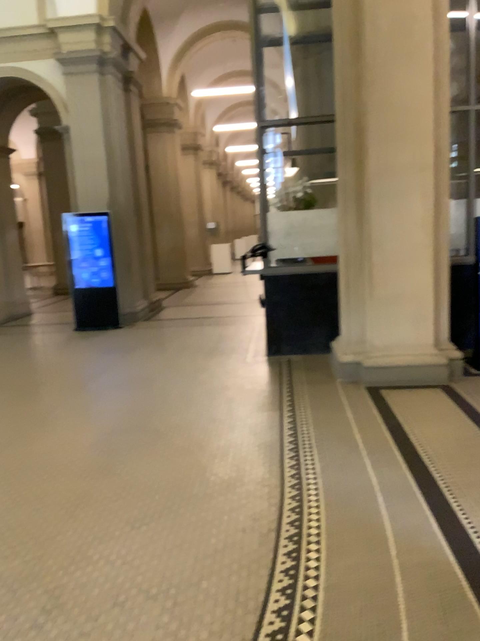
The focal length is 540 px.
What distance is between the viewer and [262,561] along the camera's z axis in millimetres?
2303

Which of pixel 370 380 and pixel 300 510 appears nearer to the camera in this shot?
pixel 300 510

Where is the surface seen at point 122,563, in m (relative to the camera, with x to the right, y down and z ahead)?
(-0.52, 1.07, 2.34)

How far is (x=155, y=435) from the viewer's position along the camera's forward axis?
3.78m

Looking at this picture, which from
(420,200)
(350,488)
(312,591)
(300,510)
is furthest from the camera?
(420,200)

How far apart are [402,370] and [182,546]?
9.32 ft

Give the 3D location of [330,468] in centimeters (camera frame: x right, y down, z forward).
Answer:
(52, 87, 312)

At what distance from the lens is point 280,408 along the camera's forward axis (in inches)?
165

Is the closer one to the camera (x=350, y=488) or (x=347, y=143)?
(x=350, y=488)

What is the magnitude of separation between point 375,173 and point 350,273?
881 millimetres

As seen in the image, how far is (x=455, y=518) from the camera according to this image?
8.27 ft

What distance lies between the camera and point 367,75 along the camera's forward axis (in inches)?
175

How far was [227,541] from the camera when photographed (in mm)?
2457

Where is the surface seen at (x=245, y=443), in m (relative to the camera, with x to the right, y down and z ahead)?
(0.03, 0.82, 3.55)

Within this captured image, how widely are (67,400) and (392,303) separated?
2.96m

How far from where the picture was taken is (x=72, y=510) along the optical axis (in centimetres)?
281

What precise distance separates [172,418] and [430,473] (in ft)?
6.36

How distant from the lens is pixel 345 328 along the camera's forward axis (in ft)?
15.9

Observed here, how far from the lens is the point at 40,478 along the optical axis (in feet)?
10.6

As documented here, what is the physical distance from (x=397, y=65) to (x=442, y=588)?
3.90 metres

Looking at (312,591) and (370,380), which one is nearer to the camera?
(312,591)

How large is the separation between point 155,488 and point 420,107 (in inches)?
141

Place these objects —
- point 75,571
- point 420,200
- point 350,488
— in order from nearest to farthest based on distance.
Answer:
point 75,571, point 350,488, point 420,200
